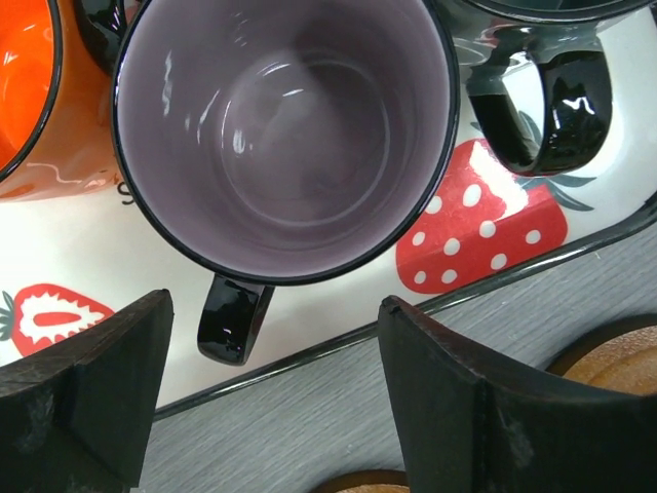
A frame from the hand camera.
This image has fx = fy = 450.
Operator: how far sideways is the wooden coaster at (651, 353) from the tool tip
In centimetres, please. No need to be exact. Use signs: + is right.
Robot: 16
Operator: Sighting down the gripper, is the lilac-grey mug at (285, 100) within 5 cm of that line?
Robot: Yes
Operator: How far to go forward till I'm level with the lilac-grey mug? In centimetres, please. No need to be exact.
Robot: 9
